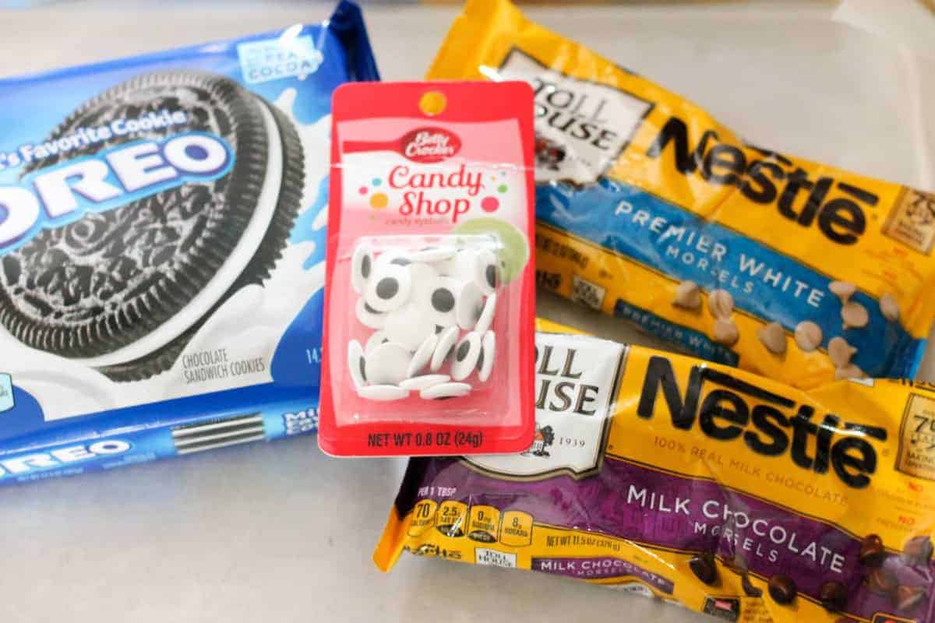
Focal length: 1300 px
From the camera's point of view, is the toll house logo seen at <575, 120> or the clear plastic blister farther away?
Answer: The toll house logo
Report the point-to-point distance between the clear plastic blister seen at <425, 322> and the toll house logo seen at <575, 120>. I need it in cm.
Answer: 13.0cm
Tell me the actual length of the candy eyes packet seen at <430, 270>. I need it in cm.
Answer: 14.0cm
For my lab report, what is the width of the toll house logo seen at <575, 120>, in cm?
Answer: 5.1cm
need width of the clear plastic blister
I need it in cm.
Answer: 6.7cm
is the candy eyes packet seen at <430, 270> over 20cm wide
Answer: No
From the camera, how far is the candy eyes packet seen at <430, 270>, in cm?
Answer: 48.8cm
